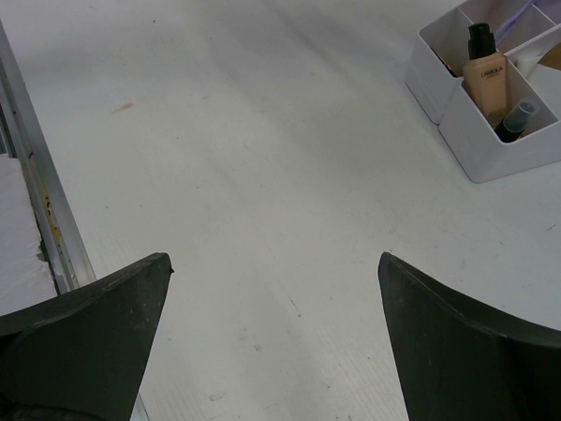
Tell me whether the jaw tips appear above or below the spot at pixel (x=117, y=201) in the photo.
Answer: below
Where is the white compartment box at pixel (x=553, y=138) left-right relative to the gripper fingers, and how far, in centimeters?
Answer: right: 27.1 cm
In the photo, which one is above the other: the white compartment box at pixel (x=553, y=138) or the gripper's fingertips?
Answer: the white compartment box at pixel (x=553, y=138)
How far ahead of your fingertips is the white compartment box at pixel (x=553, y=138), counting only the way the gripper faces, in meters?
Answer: 0.216 m
